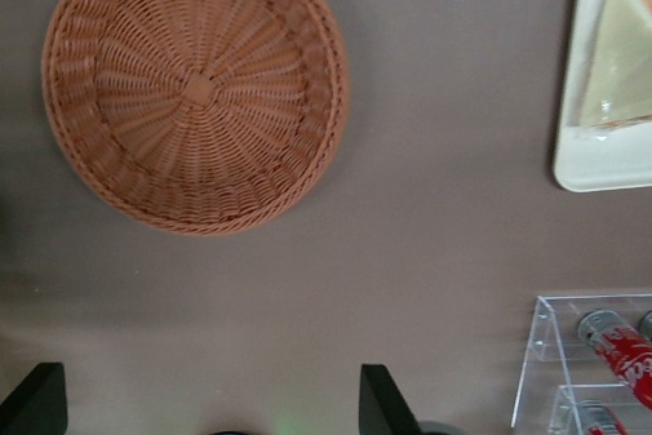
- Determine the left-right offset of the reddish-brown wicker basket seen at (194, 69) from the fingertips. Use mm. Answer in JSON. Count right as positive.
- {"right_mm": -47}
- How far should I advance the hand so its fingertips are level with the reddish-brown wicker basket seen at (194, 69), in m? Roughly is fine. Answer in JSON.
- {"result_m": 0.37}
